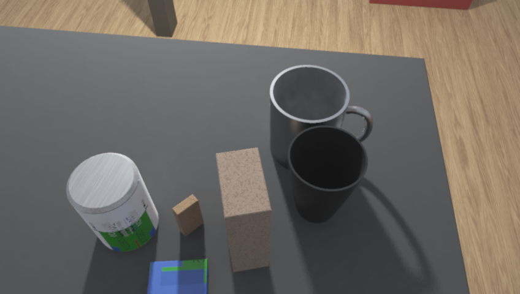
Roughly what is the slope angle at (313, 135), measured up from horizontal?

84°

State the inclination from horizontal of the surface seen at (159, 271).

0°

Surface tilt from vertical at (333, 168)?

9°

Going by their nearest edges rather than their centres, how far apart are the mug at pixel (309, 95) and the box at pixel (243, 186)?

3.0 in

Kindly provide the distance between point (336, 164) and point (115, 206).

10.2 in

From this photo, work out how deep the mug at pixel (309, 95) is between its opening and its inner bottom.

4.3 in

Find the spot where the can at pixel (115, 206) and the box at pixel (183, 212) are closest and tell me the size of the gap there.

1.1 in

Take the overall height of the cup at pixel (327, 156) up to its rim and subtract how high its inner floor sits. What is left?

4.3 in

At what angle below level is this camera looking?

54°

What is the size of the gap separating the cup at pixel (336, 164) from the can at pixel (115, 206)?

6.3 in

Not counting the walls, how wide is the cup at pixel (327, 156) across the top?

3.2 in

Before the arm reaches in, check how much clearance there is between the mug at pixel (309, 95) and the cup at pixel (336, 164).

0.2 in

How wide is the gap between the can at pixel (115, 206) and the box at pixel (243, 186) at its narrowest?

3.3 in

